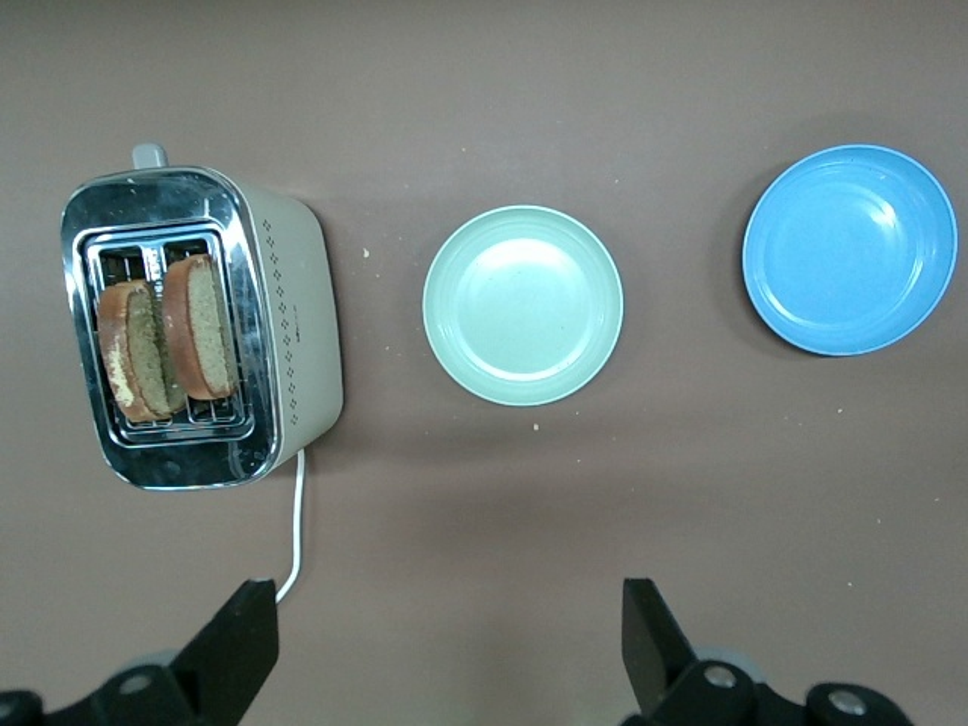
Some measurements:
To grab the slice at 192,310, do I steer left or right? Left
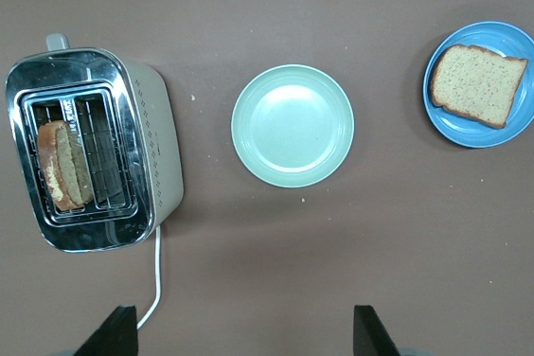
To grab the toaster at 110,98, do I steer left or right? Left
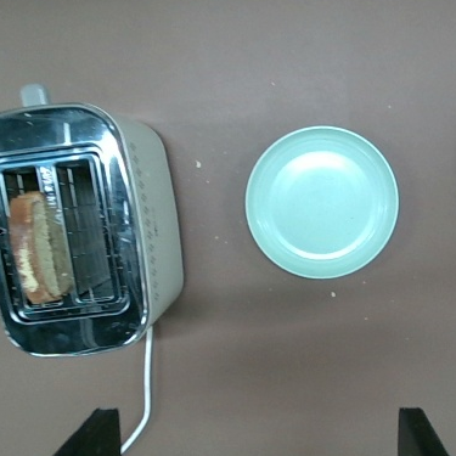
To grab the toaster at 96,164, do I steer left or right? Left
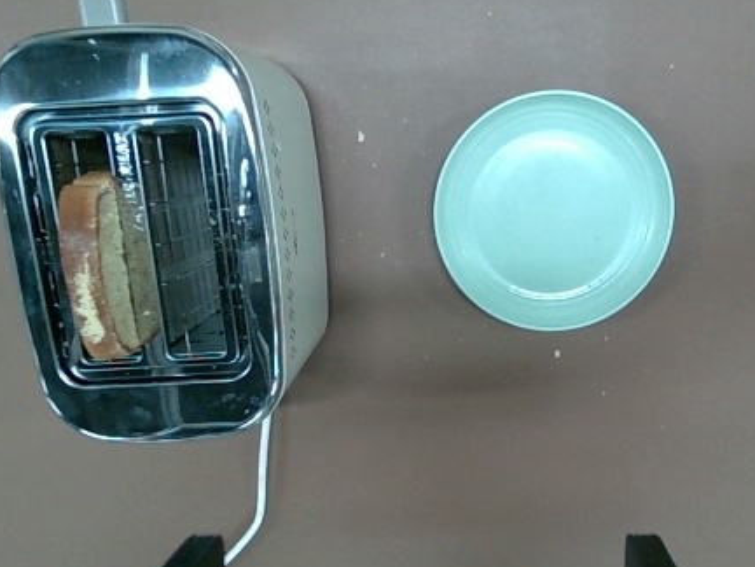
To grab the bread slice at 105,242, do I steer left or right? Left
